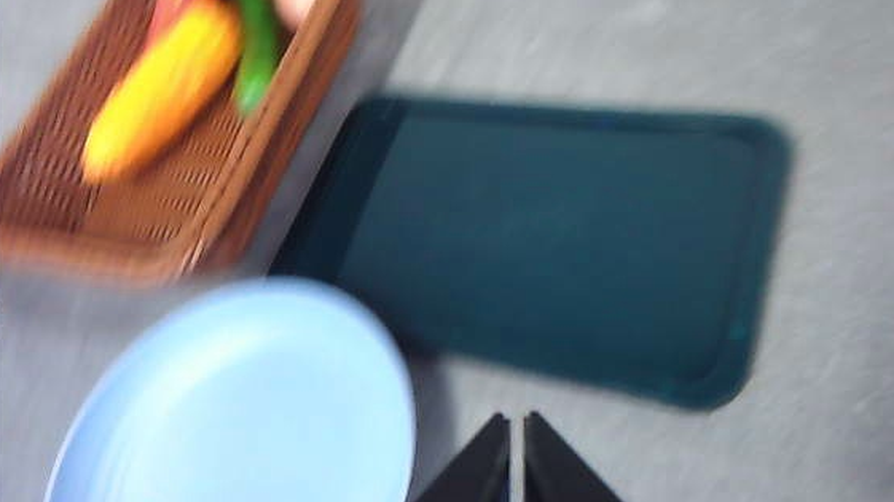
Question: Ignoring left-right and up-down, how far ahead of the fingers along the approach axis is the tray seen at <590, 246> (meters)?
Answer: 0.241

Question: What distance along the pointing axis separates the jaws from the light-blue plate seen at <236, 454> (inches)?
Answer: 8.2

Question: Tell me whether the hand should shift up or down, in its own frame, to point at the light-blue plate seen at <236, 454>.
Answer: down

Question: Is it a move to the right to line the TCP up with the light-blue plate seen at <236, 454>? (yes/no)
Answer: no

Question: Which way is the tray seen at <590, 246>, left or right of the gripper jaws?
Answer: right

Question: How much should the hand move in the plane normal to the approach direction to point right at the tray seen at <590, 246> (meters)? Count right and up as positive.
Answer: (0.039, -0.054)

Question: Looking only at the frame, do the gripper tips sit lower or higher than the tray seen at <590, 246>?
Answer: lower

